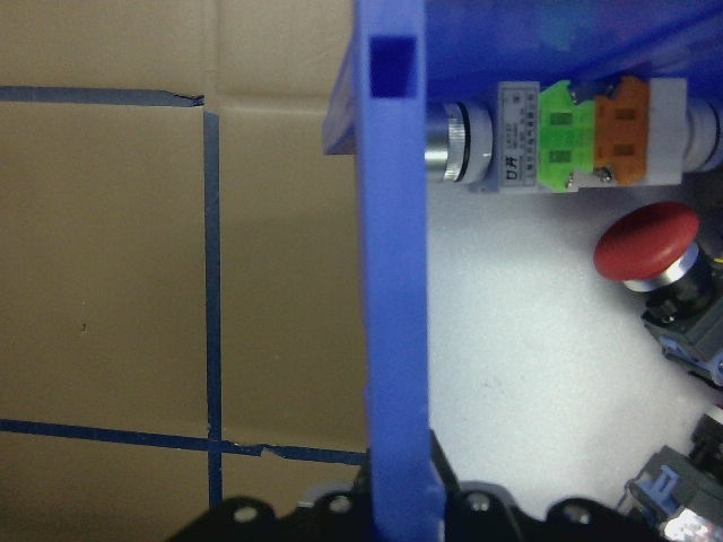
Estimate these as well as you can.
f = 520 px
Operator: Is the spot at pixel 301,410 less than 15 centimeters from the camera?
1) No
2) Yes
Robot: 1
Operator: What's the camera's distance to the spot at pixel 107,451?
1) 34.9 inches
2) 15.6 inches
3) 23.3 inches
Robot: 2
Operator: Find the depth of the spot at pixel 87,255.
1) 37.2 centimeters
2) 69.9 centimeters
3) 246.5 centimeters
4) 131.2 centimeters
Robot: 1
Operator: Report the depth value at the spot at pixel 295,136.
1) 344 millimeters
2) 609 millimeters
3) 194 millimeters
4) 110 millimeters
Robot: 1
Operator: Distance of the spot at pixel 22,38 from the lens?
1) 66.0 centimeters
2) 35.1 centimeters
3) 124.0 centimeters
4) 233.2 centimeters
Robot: 2
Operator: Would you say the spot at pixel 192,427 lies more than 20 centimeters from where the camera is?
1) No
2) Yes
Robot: 2
